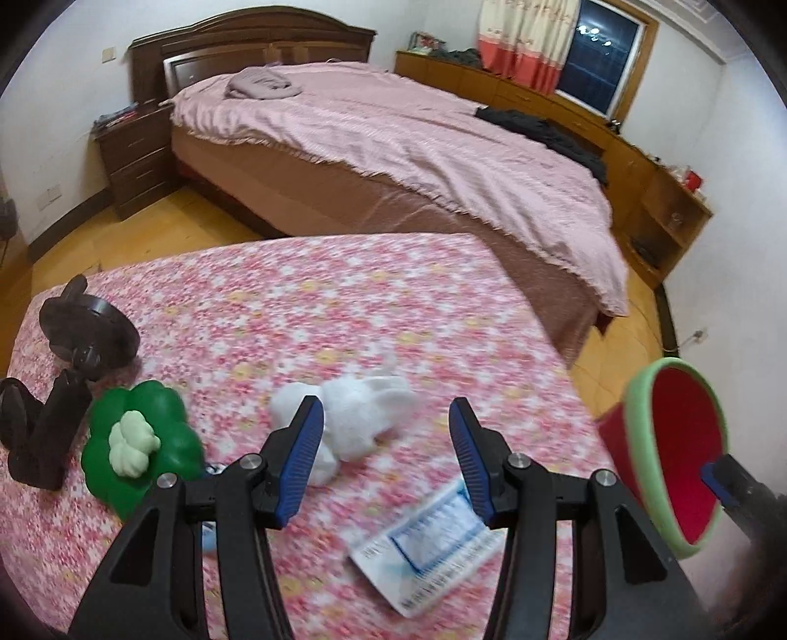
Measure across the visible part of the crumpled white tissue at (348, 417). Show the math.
Physical size ≈ 4.6 cm
Edge pixels: (324, 382), (371, 452)
Apparent size = √((371 - 324)² + (452 - 382)²) = 84 px
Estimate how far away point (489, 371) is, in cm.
21.9
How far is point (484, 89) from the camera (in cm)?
208.8
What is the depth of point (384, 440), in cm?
17.5
